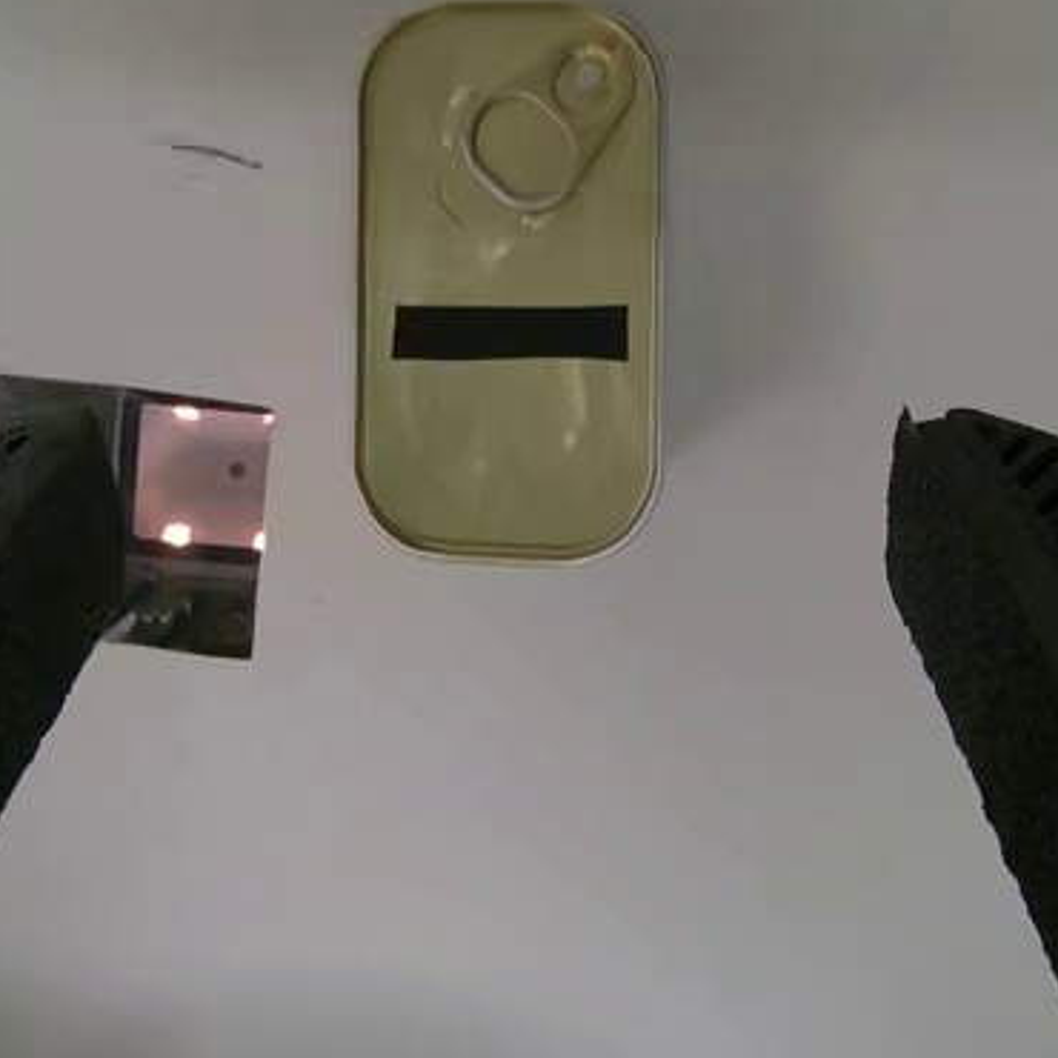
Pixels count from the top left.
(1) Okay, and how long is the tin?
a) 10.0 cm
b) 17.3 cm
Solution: a
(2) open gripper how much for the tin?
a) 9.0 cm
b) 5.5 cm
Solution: b
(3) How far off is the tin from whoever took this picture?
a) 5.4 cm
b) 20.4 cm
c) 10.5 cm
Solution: b
